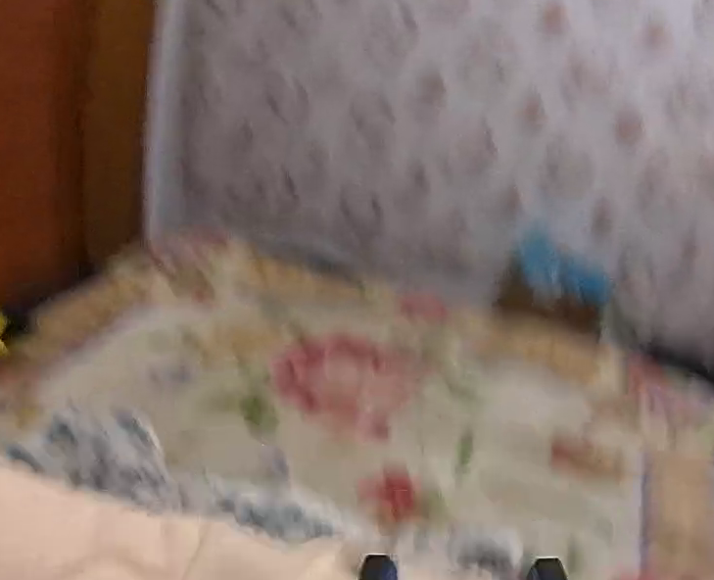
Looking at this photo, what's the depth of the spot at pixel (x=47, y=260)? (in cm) I'd estimate 122.9 cm.
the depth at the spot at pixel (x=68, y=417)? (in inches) Roughly 31.8 in from the viewpoint.
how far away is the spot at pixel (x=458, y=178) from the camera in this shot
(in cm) The camera is 192.4 cm from the spot at pixel (x=458, y=178).
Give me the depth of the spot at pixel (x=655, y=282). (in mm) 1776 mm.
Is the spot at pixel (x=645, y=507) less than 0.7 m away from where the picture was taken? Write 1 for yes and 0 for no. 0
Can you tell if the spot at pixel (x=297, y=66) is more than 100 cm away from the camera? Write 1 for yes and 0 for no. 1
